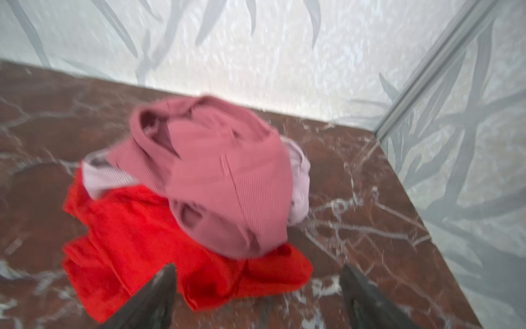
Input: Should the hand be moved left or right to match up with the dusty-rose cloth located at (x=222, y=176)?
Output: left
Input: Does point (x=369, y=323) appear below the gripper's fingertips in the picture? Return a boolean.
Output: true
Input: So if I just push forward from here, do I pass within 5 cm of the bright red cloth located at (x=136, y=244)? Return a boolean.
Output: false
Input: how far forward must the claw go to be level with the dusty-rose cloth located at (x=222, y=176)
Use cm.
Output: 8.0 cm
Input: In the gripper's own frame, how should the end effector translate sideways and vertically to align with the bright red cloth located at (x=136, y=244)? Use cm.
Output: 11.4 cm to the left, then 5.7 cm down
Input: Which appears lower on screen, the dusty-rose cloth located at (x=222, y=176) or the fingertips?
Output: the fingertips
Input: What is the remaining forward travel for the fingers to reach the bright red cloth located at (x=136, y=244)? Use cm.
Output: 6.8 cm
